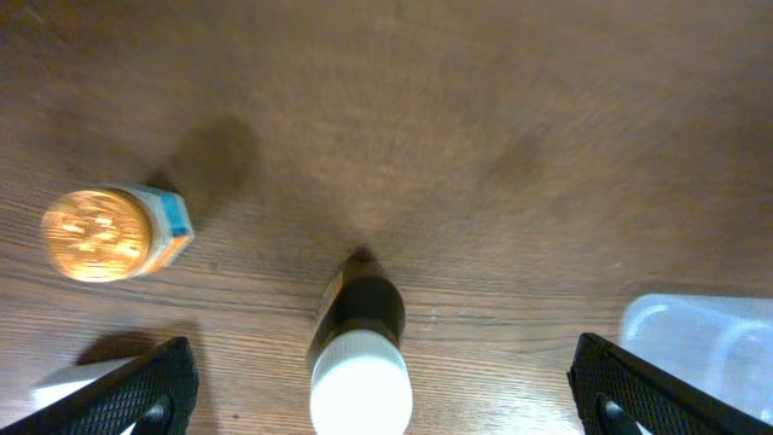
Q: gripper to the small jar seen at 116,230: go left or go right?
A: To center on the small jar seen at 116,230, the arm must translate left.
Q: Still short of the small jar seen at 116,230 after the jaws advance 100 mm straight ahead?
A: No.
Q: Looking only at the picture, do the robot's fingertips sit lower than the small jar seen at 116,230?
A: Yes.
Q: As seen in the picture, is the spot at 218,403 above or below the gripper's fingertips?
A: The spot at 218,403 appears below the gripper's fingertips in the picture.
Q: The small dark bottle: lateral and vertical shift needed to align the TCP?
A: To line the gripper up with the small dark bottle, it should move 7 mm to the left and 19 mm down.
